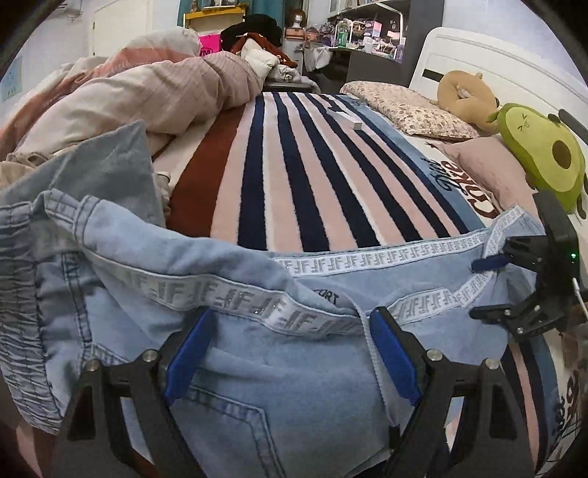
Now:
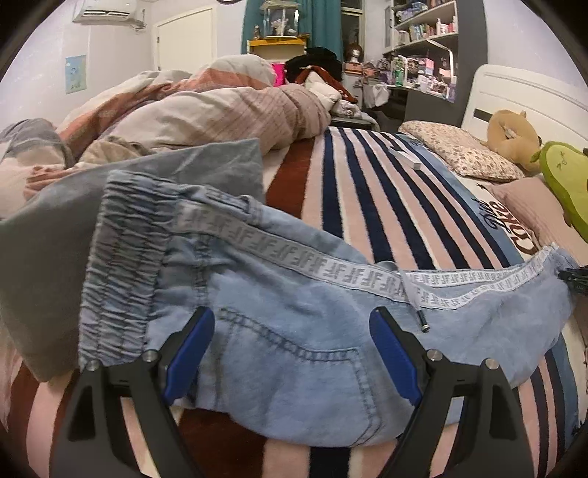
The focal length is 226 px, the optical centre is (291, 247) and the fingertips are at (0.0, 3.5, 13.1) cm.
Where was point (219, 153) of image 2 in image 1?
[94, 150]
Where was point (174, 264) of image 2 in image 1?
[47, 296]
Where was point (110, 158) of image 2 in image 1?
[10, 179]
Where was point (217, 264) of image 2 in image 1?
[85, 283]
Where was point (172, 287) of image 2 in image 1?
[54, 322]
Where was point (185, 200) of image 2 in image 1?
[38, 220]
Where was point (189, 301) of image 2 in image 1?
[74, 334]
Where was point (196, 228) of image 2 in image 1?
[56, 248]
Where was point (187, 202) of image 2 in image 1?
[40, 222]
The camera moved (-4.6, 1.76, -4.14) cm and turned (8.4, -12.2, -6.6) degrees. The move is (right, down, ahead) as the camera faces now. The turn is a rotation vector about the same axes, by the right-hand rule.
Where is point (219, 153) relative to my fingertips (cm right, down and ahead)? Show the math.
Same point in image 1: (94, 150)
Lens distortion: too large to triangulate
Depth by eye: about 18.6 cm
Right of the camera: about -6.6 cm
Down from the camera: about -8.6 cm
From the fingertips = (right, down, depth) - fingertips = (-6.6, -8.6, 18.6) - (0.0, 3.5, 13.1) = (-6.6, -12.1, 5.5) cm
Between the fingers? no
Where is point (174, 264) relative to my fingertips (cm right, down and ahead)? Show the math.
Same point in image 1: (47, 296)
Lens distortion: too large to triangulate
Depth by eye: about 13.8 cm
Right of the camera: about -7.9 cm
Down from the camera: about 1.1 cm
From the fingertips = (right, down, depth) - fingertips = (-7.9, 1.1, 13.8) - (0.0, 3.5, 13.1) = (-7.9, -2.4, 0.7) cm
Between the fingers? no
